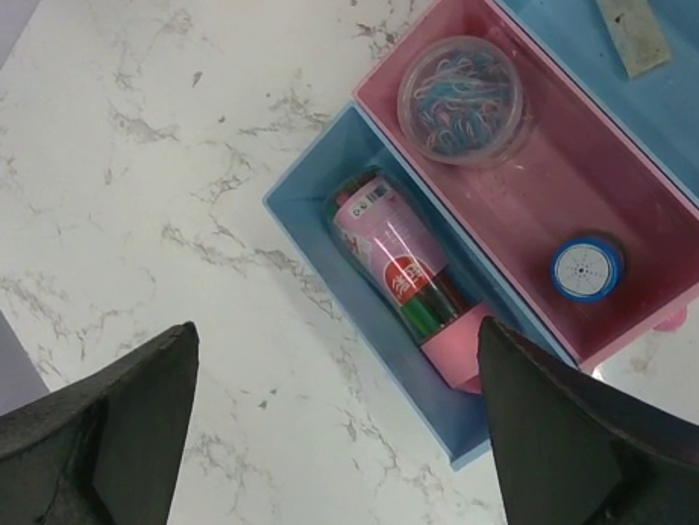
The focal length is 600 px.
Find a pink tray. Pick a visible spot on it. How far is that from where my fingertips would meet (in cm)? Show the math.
Where the fingertips would meet: at (335, 334), depth ≈ 14.9 cm
Pink tray: at (578, 178), depth ≈ 31.0 cm
Ahead = object depth - fingertip depth = 31.0 - 14.9 = 16.1 cm
Right of the fingertips ≈ 12.5 cm
Down from the fingertips ≈ -6.1 cm
Straight-line distance = √(ahead² + right² + down²) = √(16.1² + 12.5² + (-6.1)²) = 21.3 cm
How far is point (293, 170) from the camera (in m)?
0.305
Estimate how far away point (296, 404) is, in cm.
39.8
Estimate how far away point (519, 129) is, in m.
0.288
